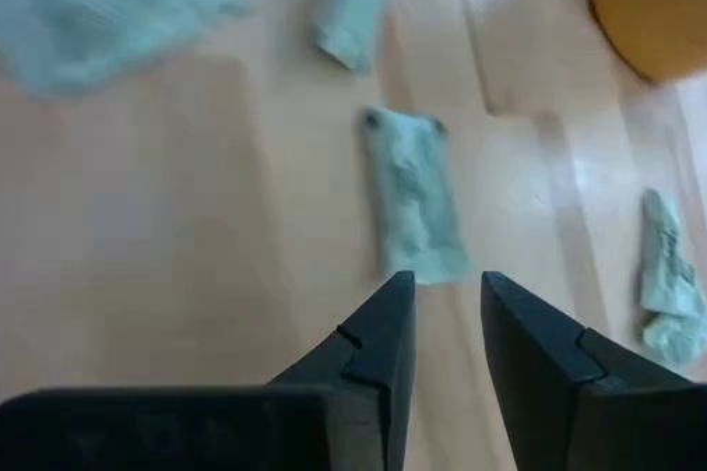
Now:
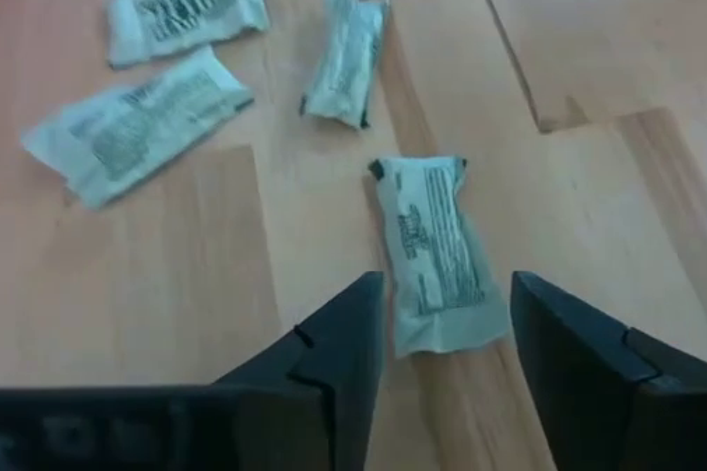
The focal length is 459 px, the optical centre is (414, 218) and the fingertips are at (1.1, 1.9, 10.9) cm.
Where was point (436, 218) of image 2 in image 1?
[424, 174]
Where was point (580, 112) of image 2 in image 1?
[514, 102]
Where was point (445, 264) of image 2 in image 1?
[427, 214]
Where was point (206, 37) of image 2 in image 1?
out of view
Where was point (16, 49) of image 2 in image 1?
out of view
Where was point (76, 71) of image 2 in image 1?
out of view
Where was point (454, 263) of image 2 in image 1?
[434, 214]
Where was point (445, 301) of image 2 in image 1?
[427, 245]
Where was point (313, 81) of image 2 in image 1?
[325, 14]
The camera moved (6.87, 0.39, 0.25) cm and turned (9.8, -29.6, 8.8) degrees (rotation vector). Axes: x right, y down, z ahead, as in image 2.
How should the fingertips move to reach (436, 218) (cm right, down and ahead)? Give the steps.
In image 1: (424, 174)
Lens distortion: small
Without the rotation = (424, 174) rotated by (-9.8, 29.6, -8.8) degrees = (685, 232)
Disparity in x = 685 − 436 = 249 px
Pixels from centre = 685 − 414 = 271 px
Depth = (focal length × move right − pixels from centre × move ahead) ÷ disparity = (459 × 6.87 − 271 × 0.25) ÷ 249 = (3153.33 − 67.75) ÷ 249 = 3085.58 ÷ 249 = 12.4 cm
Right of the camera = (x − centre x) × depth ÷ focal length = (436 − 414) × 12.4 ÷ 459 = 0.6 cm
Down from the camera = (y − centre y) × depth ÷ focal length = (218 − 218) × 12.4 ÷ 459 = 0.0 cm
From the fingertips = (right, down, depth) − fingertips = (0.6, 0.0, 12.4) − (1.1, 1.9, 10.9) = (-0.5, -1.9, 1.5) cm
Between the fingers? no
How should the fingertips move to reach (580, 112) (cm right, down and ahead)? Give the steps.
In image 1: (514, 102)
Lens distortion: small
Without the rotation = (514, 102) rotated by (-9.8, 29.6, -8.8) degrees = (793, 124)
Disparity in x = 793 − 580 = 213 px
Pixels from centre = 793 − 414 = 379 px
Depth = (focal length × move right − pixels from centre × move ahead) ÷ disparity = (459 × 6.87 − 379 × 0.25) ÷ 213 = (3153.33 − 94.75) ÷ 213 = 3058.58 ÷ 213 = 14.4 cm
Right of the camera = (x − centre x) × depth ÷ focal length = (580 − 414) × 14.4 ÷ 459 = 5.2 cm
Down from the camera = (y − centre y) × depth ÷ focal length = (112 − 218) × 14.4 ÷ 459 = -3.3 cm
From the fingertips = (right, down, depth) − fingertips = (5.2, -3.3, 14.4) − (1.1, 1.9, 10.9) = (4.1, -5.2, 3.5) cm
Between the fingers? no
